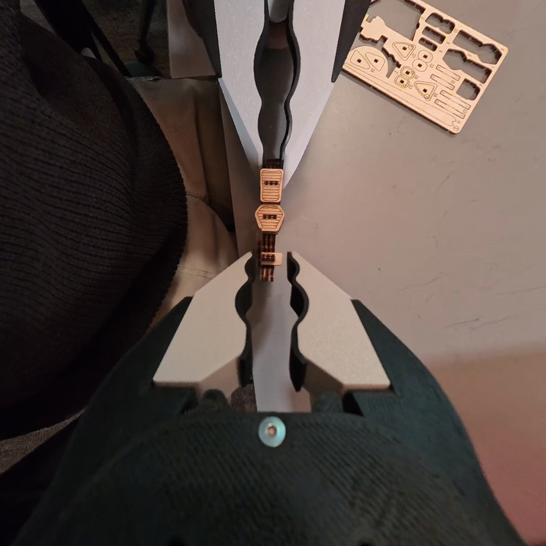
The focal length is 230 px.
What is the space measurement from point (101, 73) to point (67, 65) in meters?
0.066

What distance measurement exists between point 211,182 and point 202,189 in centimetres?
1.9

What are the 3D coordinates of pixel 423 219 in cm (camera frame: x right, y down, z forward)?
(12.5, -4.5, 19.0)

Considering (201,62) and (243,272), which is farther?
(201,62)

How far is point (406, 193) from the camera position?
0.191 metres

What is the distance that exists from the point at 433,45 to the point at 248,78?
0.192 metres

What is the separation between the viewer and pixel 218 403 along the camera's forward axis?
5.8 cm

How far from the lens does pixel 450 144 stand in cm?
19.5

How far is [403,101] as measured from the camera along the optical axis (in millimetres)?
195

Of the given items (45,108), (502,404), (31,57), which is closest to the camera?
(45,108)

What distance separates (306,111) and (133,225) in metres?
0.149

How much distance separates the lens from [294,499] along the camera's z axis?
4.1 cm

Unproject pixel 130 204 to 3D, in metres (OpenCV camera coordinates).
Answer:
(-0.113, -0.054, 0.181)

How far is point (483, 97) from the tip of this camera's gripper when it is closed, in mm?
232

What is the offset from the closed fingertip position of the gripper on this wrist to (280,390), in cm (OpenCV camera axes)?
(0.6, 10.6, 2.6)

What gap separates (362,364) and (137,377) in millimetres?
65

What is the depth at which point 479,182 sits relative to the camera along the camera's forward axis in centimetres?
19.2

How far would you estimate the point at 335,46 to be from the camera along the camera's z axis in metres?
0.119

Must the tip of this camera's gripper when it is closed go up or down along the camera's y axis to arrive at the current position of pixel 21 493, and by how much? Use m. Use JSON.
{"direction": "down", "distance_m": 0.197}

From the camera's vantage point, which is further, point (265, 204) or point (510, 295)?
point (510, 295)

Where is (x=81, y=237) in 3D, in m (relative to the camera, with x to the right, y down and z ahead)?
(-0.125, -0.023, 0.150)

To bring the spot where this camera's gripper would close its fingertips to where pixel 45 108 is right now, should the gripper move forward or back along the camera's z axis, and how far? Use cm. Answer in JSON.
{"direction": "back", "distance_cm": 2.1}

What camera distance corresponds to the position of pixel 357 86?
19.8 cm

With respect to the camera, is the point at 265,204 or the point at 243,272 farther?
the point at 265,204

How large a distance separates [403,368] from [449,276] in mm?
161

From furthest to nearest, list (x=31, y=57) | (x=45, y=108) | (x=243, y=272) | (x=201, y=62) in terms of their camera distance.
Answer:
(x=201, y=62), (x=31, y=57), (x=45, y=108), (x=243, y=272)

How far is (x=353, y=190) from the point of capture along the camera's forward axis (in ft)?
0.628
